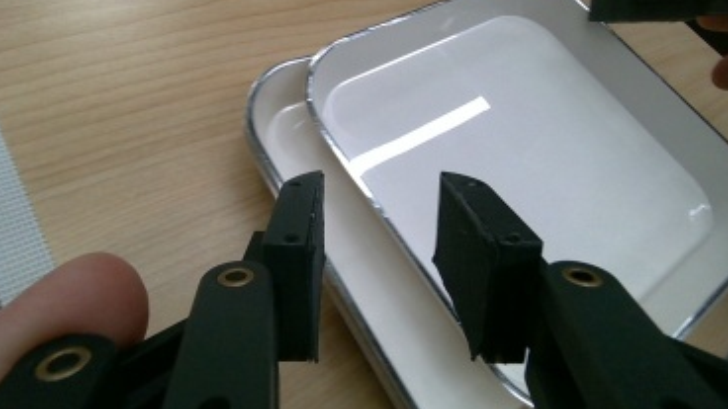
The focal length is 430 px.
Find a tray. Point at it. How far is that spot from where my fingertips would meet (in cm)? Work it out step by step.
Where the fingertips would meet: pixel (380, 212), depth ≈ 11.4 cm
Tray: pixel (487, 89), depth ≈ 21.1 cm
Forward = object depth - fingertip depth = 21.1 - 11.4 = 9.7 cm
Right of the fingertips ≈ 6.1 cm
Down from the fingertips ≈ -5.4 cm
Straight-line distance = √(forward² + right² + down²) = √(9.7² + 6.1² + (-5.4)²) = 12.7 cm
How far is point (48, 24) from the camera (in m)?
0.165
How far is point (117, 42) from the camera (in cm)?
17.1
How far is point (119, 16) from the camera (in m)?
0.178
